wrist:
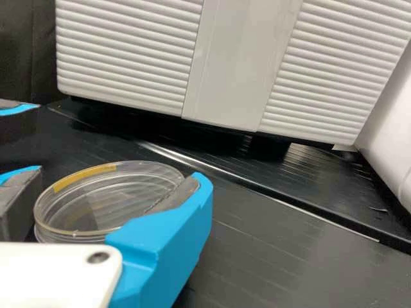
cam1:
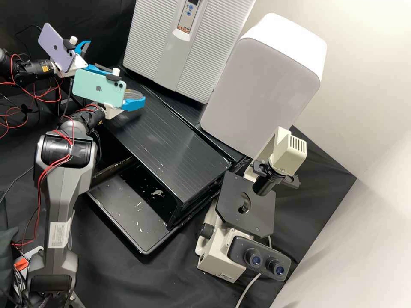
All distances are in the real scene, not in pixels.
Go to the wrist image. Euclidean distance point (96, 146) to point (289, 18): 0.197 m.
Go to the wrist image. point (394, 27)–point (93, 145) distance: 0.279 m.
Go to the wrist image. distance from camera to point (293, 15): 0.229 m.
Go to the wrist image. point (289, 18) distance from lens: 0.231 m.
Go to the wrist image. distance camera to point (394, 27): 0.239 m.
